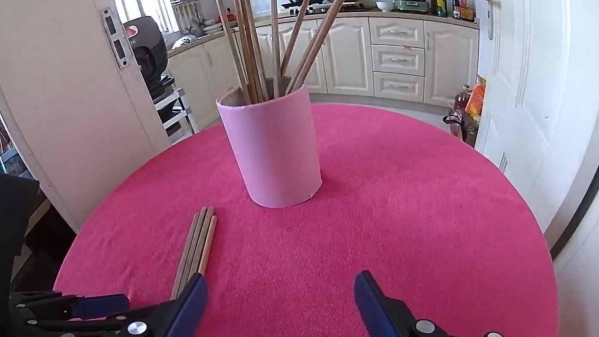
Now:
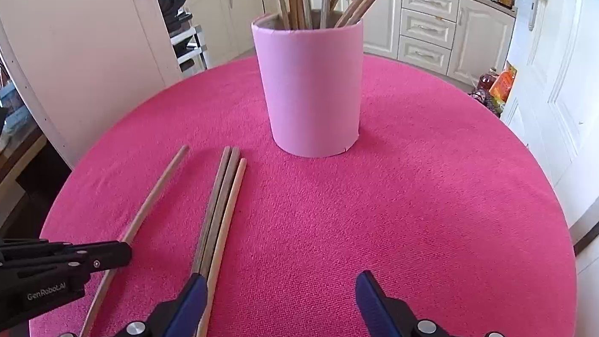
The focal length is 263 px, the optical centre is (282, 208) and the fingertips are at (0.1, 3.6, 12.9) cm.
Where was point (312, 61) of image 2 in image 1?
[268, 128]
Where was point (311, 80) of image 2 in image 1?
[270, 144]
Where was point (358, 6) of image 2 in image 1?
[301, 70]
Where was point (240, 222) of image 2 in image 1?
[224, 268]
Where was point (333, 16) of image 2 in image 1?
[284, 82]
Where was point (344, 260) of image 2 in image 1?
[311, 289]
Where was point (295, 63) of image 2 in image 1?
[255, 131]
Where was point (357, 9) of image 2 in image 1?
[300, 74]
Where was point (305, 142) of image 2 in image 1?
[275, 195]
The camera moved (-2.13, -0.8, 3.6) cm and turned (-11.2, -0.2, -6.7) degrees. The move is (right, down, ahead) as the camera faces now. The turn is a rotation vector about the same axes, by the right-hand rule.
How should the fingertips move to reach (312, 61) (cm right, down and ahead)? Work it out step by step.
Same point in image 1: (268, 128)
Lens distortion: too large to triangulate
Depth by eye ≈ 14.6 cm
Right of the camera ≈ 1.9 cm
Down from the camera ≈ -9.2 cm
From the fingertips = (right, down, depth) − fingertips = (1.9, -9.2, 14.6) − (0.1, 3.6, 12.9) = (1.8, -12.8, 1.7) cm
Is that point where the fingertips would close? no
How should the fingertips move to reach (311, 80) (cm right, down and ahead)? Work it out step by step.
Same point in image 1: (270, 144)
Lens distortion: too large to triangulate
Depth by eye ≈ 15.8 cm
Right of the camera ≈ 1.9 cm
Down from the camera ≈ -8.4 cm
From the fingertips = (right, down, depth) − fingertips = (1.9, -8.4, 15.8) − (0.1, 3.6, 12.9) = (1.8, -12.0, 2.9) cm
Is that point where the fingertips would close? no
